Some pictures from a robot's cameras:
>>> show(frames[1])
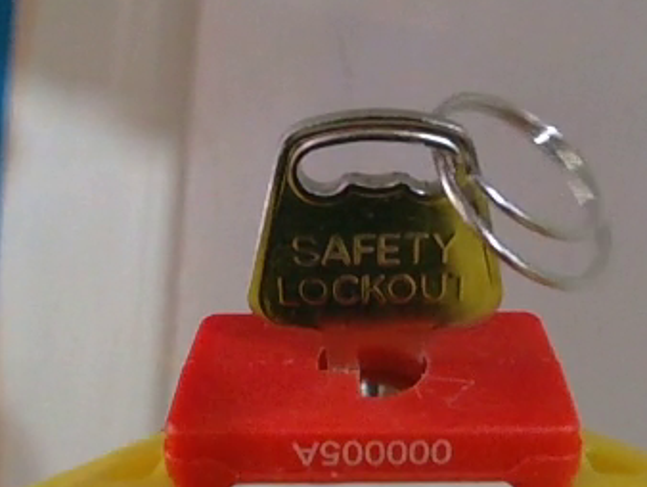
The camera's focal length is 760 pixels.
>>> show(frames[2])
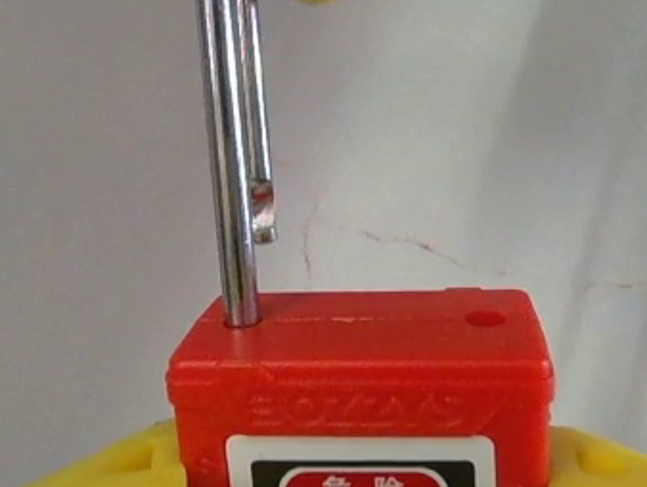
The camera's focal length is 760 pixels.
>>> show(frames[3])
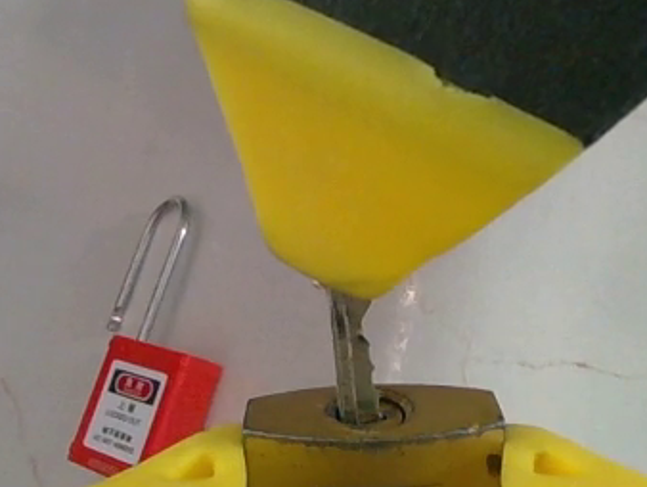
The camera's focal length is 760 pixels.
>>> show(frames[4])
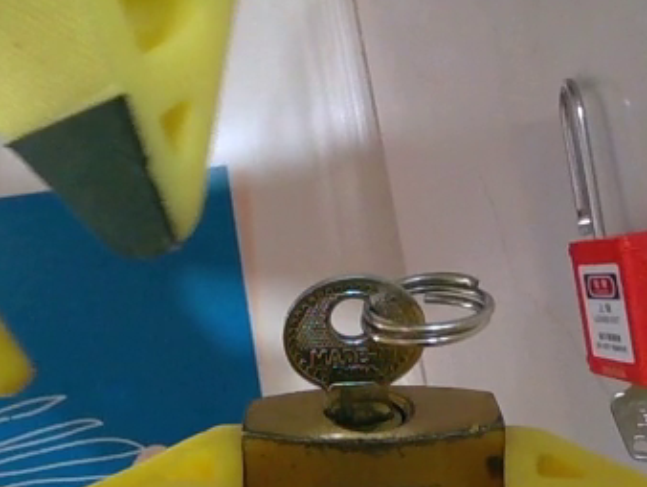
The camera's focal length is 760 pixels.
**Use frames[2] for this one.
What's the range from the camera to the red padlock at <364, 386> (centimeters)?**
7.3

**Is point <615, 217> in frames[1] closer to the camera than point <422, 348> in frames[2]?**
no

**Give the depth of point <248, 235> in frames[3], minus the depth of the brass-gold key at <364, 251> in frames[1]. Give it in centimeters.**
20.7

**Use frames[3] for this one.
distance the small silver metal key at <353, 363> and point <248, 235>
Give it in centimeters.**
20.2

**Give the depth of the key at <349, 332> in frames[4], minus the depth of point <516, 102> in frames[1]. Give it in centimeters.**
-19.3

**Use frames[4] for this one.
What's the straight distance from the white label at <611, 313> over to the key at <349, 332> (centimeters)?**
16.4

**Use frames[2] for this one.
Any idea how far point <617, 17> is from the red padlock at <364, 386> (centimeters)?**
19.4

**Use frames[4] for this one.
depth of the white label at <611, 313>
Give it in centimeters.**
23.2

